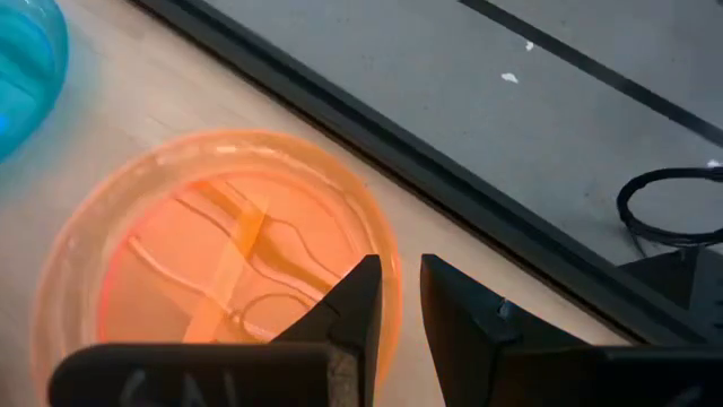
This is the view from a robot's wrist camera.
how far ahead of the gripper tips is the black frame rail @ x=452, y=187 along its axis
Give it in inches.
About 3.1 inches
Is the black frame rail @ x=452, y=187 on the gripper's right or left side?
Right
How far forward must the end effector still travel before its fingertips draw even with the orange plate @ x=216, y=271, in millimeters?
About 56 millimeters
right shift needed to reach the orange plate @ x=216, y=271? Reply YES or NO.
NO
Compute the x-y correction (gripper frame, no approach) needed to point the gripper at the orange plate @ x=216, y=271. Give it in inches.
Left 3.2 inches / down 1.4 inches
